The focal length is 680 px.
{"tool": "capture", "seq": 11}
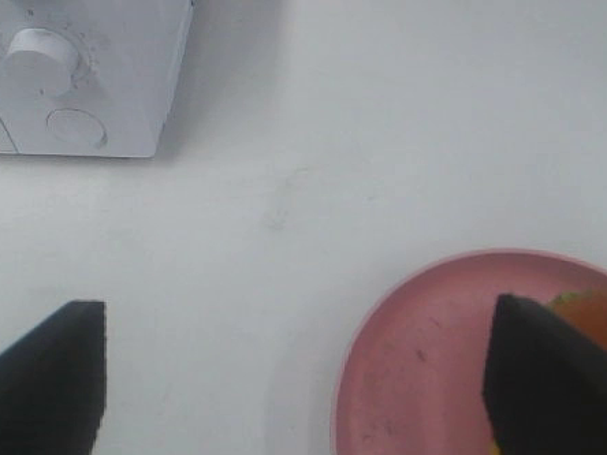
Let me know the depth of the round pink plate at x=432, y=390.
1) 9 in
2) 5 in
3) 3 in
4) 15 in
4
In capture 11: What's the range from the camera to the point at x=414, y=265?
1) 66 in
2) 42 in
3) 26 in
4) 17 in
4
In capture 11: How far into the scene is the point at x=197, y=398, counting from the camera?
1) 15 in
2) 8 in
1
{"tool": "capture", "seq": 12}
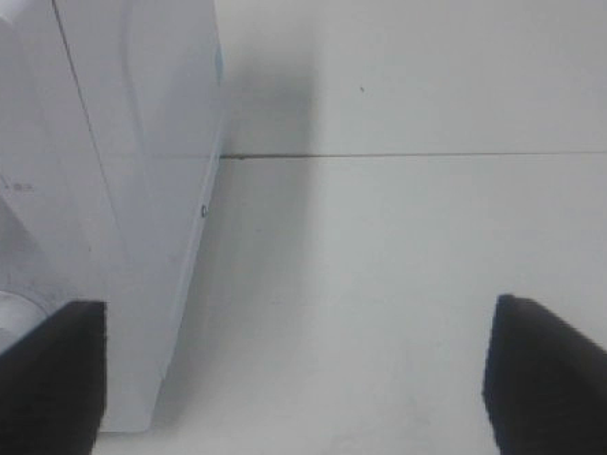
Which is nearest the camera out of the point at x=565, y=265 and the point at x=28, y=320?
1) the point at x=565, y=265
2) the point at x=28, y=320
2
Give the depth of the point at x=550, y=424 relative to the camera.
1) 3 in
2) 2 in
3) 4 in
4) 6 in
3
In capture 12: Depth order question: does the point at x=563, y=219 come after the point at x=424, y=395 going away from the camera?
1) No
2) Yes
2
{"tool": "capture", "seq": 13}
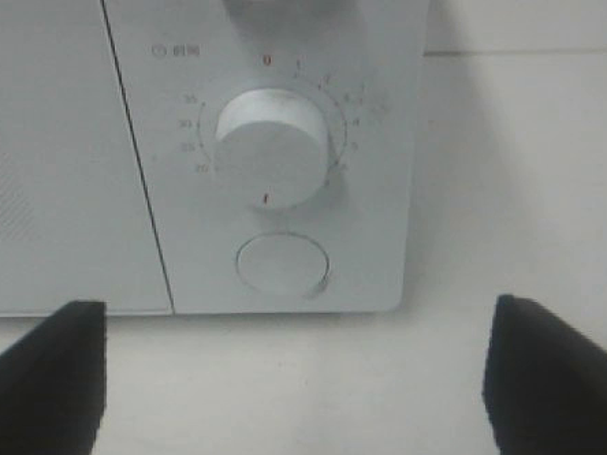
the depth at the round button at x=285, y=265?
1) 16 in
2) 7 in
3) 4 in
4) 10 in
4
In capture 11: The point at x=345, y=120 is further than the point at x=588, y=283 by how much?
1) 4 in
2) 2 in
1
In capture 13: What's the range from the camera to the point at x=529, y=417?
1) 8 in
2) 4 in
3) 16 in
2
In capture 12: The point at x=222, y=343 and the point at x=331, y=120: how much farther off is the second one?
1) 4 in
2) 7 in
2
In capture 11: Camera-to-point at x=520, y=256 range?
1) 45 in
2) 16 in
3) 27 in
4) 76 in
2
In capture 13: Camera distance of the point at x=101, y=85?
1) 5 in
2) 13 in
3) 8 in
3
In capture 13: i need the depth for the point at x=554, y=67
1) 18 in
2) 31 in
1
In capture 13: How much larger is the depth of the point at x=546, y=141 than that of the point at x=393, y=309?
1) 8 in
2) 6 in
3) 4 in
3
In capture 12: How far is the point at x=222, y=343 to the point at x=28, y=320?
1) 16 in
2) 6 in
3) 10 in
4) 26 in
2
